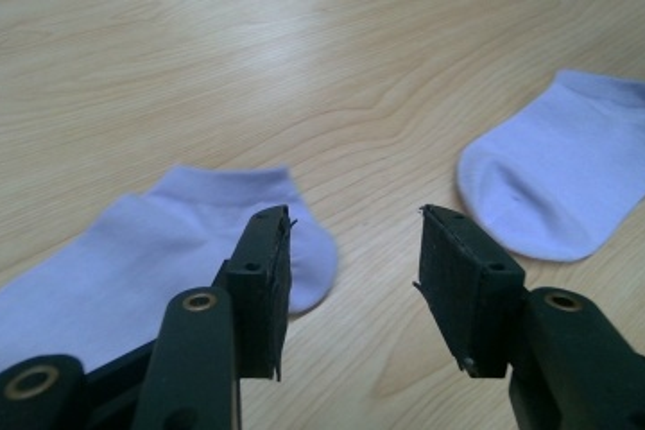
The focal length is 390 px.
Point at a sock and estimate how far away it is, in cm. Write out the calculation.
Pixel: (559, 172)
Opposite edges: (535, 101), (627, 214)
Apparent size = √((627 - 535)² + (214 - 101)²) = 146 px
Physical size ≈ 8.3 cm
Depth = focal length × physical size / apparent size = 390 × 8.3 / 146 = 22.2 cm
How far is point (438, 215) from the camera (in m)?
0.096
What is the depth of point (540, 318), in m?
0.064
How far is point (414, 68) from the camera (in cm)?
25.6
